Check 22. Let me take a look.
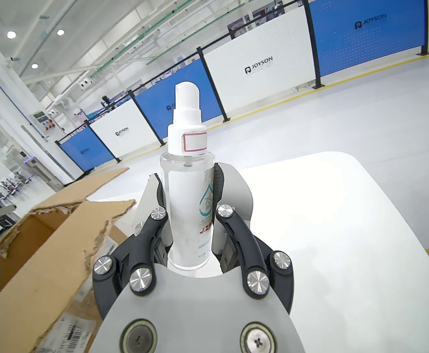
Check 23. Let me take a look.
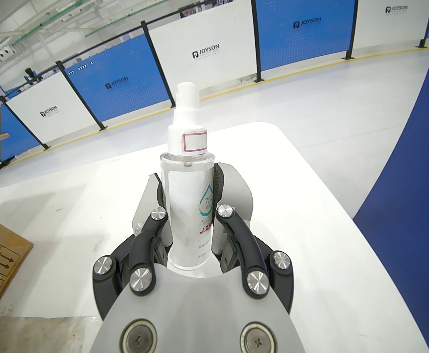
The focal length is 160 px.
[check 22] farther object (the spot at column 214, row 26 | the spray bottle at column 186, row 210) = spot at column 214, row 26
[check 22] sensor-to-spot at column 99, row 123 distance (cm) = 347
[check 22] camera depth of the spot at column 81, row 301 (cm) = 23
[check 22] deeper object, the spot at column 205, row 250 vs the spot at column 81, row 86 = spot at column 81, row 86
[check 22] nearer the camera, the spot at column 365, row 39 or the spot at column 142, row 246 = spot at column 142, row 246
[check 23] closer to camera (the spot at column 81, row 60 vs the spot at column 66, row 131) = spot at column 81, row 60
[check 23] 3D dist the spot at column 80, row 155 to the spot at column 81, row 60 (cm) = 139
